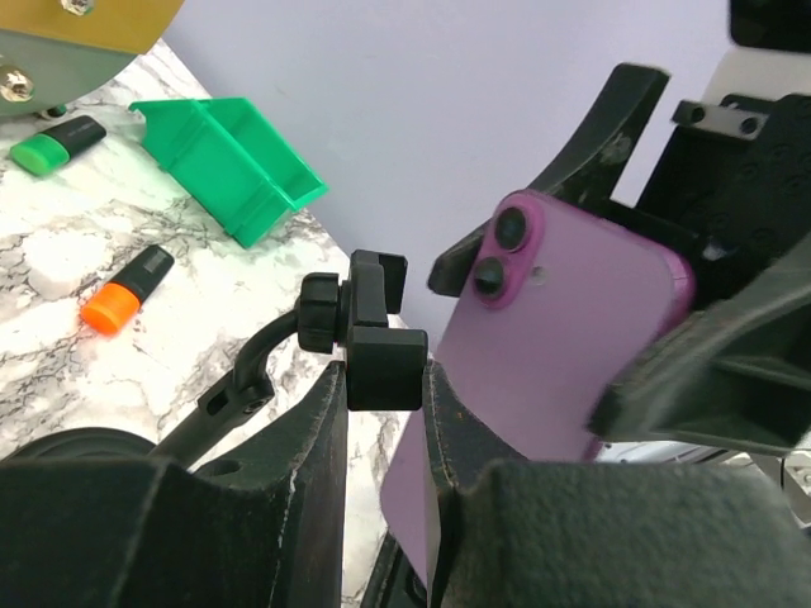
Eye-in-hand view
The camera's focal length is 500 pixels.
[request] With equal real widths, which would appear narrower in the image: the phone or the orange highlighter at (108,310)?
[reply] the orange highlighter
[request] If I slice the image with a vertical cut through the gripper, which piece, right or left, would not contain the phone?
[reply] left
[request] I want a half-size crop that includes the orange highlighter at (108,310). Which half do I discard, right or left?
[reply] right
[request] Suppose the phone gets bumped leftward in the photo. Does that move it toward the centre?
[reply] yes
